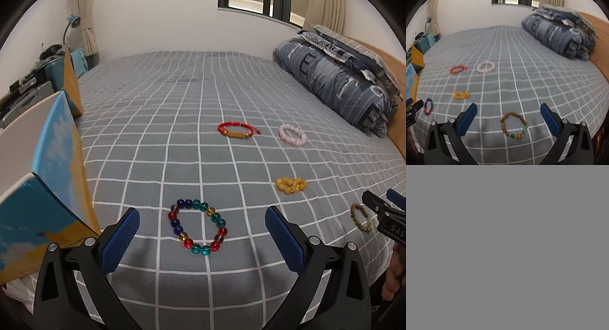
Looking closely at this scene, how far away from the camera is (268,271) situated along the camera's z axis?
4.71 inches

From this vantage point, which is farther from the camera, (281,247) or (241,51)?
(241,51)

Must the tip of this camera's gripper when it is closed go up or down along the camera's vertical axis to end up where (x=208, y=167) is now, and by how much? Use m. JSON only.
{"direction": "up", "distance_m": 0.034}

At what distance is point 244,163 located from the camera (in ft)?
0.740

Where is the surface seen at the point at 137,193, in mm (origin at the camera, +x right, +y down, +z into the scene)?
(-81, 33, 182)

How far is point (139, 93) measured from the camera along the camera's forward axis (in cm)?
44.0

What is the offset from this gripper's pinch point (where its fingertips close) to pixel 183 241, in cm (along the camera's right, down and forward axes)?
(-1.9, 4.1, 1.4)

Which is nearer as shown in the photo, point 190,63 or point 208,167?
point 208,167

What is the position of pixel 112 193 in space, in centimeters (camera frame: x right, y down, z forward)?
(-11.8, 3.4, 17.8)

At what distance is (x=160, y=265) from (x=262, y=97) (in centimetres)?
53.3

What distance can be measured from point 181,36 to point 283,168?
1.148 meters

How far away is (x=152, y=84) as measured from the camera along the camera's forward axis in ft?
1.714

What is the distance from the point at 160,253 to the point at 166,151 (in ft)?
0.487

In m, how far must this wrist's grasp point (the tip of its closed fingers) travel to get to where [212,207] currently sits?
0.049

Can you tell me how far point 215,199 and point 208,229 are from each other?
0.039 m

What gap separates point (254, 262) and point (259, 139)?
209 millimetres

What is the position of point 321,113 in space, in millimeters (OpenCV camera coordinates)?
(451, -202, 437)

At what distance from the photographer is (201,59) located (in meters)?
0.818

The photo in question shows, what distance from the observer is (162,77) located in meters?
0.598

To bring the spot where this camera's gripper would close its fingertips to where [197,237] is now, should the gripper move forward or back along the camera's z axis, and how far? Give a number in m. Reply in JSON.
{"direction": "forward", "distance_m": 0.020}

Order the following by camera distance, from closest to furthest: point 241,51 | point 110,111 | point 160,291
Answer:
point 160,291 → point 110,111 → point 241,51

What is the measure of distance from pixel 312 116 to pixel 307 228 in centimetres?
41.5

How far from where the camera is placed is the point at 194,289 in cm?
11.0

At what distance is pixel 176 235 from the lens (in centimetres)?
15.1

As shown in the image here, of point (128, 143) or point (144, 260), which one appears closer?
point (144, 260)

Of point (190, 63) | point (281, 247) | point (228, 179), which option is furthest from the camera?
point (190, 63)

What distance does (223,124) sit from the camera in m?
0.290
